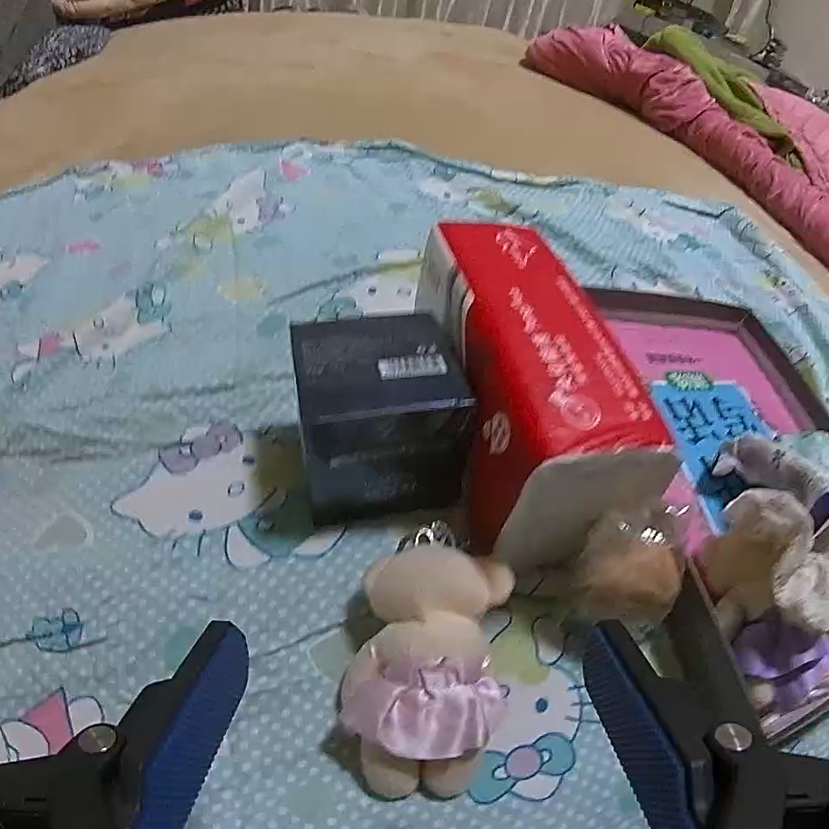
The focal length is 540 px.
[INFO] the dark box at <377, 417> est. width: 7 cm
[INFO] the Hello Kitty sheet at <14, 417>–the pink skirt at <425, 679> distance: 27 cm
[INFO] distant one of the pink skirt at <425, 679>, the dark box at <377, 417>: The dark box
